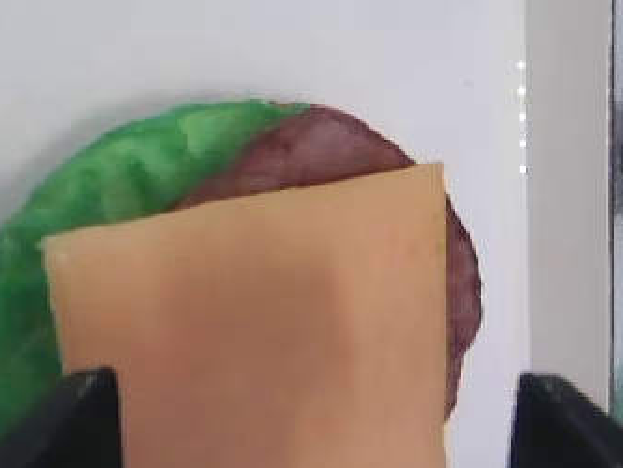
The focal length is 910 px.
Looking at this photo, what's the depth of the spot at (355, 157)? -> Its depth is about 18.1 cm.
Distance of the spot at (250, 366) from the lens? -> The camera is 16.6 cm from the spot at (250, 366).
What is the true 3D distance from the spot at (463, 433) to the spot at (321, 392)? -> That's roughly 11.9 cm.
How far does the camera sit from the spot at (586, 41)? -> The spot at (586, 41) sits about 26.6 cm away.
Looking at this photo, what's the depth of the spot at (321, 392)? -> Approximately 17.6 cm.
